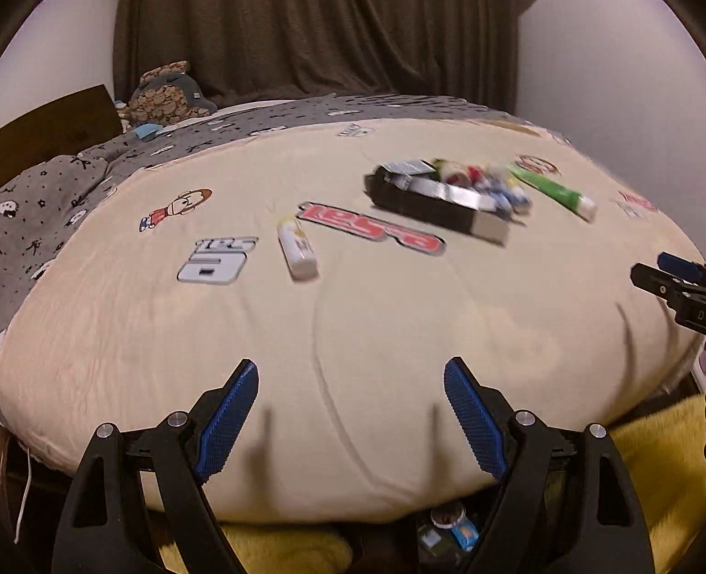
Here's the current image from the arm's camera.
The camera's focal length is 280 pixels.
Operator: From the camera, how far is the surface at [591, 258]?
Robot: The camera is 20.4 cm from the surface at [591, 258].
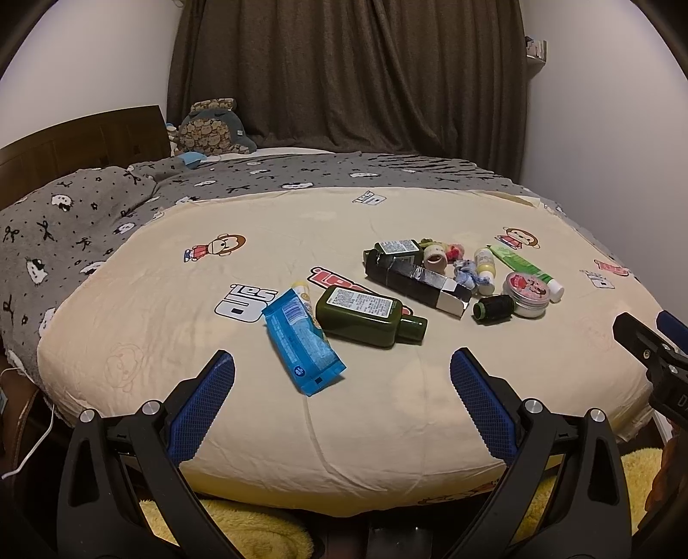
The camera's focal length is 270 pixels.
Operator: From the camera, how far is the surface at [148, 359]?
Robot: The camera is 22.3 cm from the surface at [148, 359].
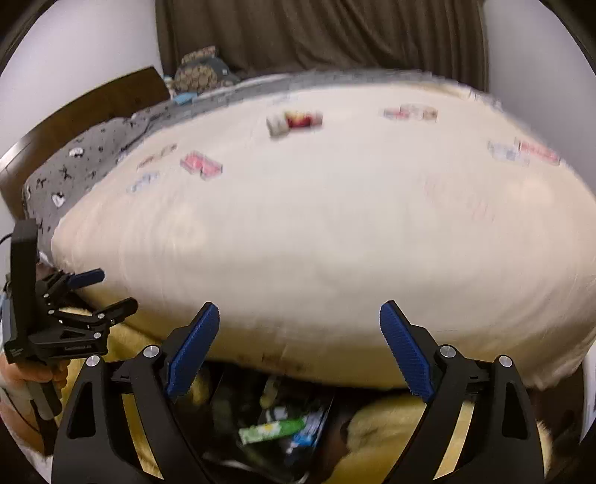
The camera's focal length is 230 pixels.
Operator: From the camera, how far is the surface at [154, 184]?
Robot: The camera is 31.2 cm from the surface at [154, 184].
